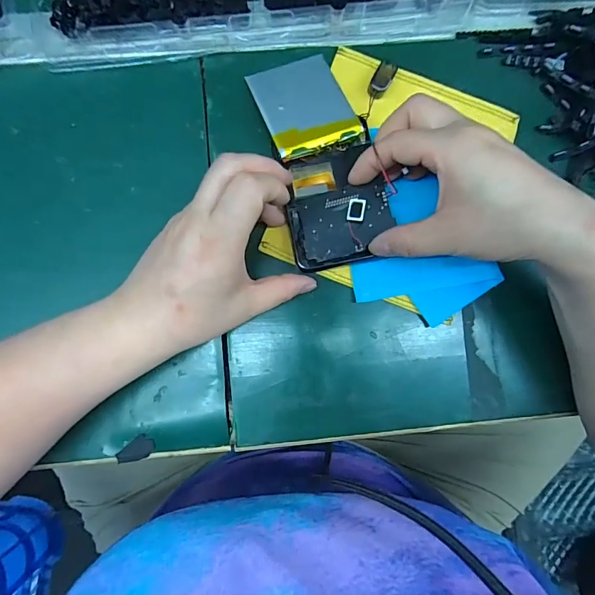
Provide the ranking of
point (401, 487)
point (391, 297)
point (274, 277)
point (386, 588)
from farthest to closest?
point (401, 487) > point (391, 297) > point (274, 277) > point (386, 588)

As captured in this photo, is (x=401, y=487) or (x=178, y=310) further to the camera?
(x=401, y=487)

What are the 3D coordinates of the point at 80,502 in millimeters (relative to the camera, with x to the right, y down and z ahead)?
(-237, 223, 436)

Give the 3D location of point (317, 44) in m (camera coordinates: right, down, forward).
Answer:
(0.016, -0.202, 0.318)

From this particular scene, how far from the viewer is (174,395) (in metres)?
0.287

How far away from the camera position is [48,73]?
30.5 centimetres

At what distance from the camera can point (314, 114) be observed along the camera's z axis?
0.287m

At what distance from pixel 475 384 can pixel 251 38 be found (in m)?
0.316

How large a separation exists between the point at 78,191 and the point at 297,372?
0.704ft

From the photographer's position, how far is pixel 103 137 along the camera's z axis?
0.304m

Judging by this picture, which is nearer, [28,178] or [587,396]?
[587,396]

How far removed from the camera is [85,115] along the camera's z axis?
305mm

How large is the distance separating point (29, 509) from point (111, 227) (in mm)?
388

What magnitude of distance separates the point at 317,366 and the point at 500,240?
147 millimetres

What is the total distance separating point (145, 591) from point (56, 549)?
366 millimetres

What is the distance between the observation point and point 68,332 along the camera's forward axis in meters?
0.240

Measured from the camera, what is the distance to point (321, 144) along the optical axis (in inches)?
10.95

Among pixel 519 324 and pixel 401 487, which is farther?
pixel 401 487

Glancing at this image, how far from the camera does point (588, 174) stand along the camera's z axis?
309mm

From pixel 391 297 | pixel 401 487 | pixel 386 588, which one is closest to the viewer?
pixel 386 588

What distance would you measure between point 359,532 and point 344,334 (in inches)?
4.97

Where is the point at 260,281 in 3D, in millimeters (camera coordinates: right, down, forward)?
(-24, -11, 264)

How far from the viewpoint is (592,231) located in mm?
210
